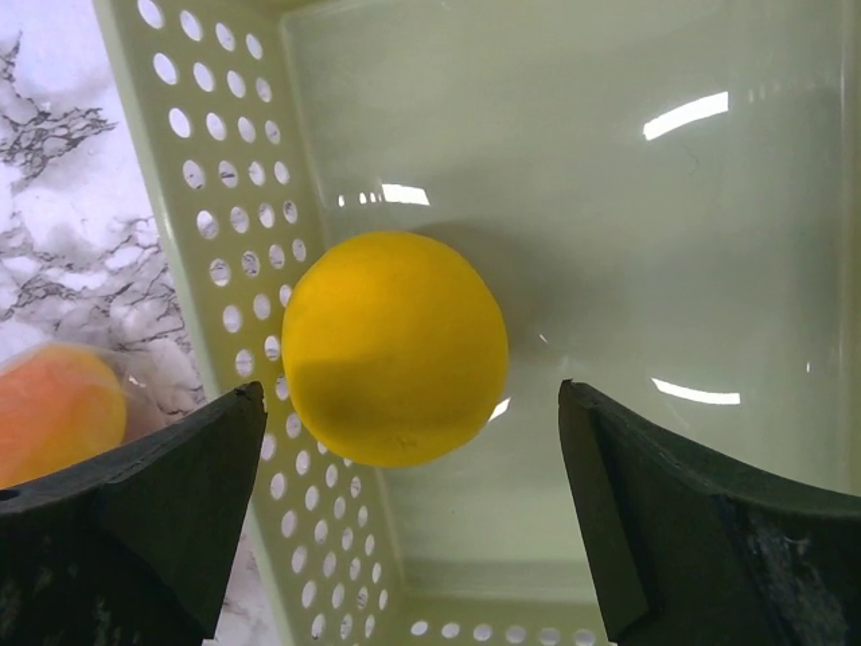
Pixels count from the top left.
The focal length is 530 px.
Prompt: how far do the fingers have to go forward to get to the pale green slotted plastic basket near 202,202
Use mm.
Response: 50 mm

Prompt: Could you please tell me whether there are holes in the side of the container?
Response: Yes, the side of the container has rows of small holes in it.

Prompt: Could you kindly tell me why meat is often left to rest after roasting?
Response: Resting lets the juices settle back through the meat, so less is lost when it is carved.

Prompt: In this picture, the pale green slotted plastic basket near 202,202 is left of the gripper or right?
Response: Left

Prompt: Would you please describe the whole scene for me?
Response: A rounded yellow object sits inside a pale green basket with perforated sides, and two dark gripper fingers reach in from the bottom corners. The basket rests on a white surface with grey marble-like veins. At the left edge, an orange and yellow object that seems to be in clear plastic is partly in view.

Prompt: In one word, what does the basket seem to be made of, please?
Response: Plastic

